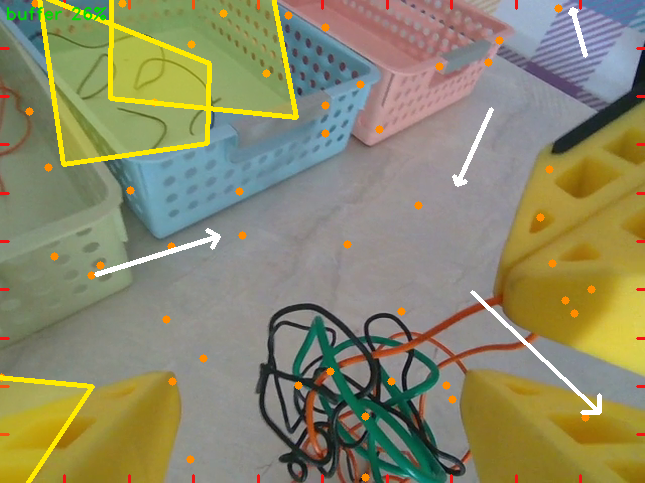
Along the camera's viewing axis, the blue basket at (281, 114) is 25 cm out.
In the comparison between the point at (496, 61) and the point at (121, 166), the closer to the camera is the point at (121, 166).
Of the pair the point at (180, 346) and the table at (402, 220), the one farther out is the table at (402, 220).
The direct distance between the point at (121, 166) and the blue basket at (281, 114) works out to 10 cm.
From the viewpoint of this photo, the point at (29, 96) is 30 cm away.
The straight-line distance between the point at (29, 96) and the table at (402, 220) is 31 cm.
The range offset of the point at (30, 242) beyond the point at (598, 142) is 8 cm.
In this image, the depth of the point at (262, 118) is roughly 25 cm.
